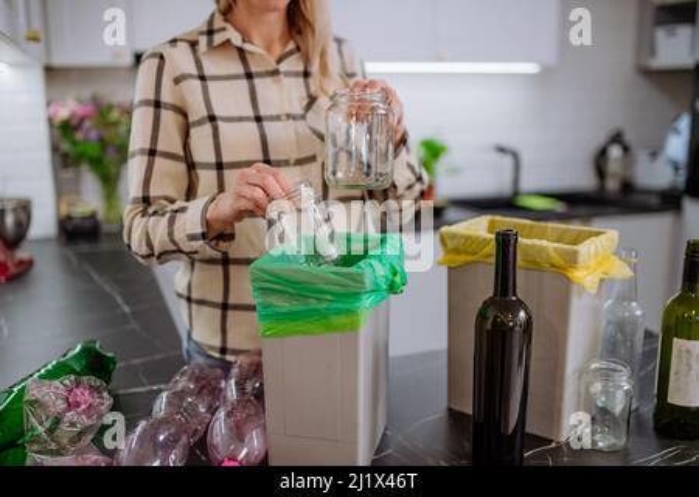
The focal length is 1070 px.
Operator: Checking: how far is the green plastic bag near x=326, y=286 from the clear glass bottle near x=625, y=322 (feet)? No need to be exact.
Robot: The segment joining the green plastic bag near x=326, y=286 and the clear glass bottle near x=625, y=322 has a length of 2 ft.
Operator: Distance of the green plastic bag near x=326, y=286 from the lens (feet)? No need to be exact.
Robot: The green plastic bag near x=326, y=286 is at a depth of 4 ft.
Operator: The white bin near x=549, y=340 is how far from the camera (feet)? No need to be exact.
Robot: The camera sees the white bin near x=549, y=340 at a depth of 5 ft.
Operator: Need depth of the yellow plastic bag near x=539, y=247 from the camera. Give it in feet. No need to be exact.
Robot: The estimated depth of the yellow plastic bag near x=539, y=247 from the camera is 5 ft.
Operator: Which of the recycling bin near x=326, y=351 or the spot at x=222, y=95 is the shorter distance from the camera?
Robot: Checking the recycling bin near x=326, y=351 against the spot at x=222, y=95, the one with less depth is the recycling bin near x=326, y=351.
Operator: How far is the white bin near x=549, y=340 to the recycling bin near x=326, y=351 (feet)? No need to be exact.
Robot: Going straight from the white bin near x=549, y=340 to the recycling bin near x=326, y=351 covers 1 ft.
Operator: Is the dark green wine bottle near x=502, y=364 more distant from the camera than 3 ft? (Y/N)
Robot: Y
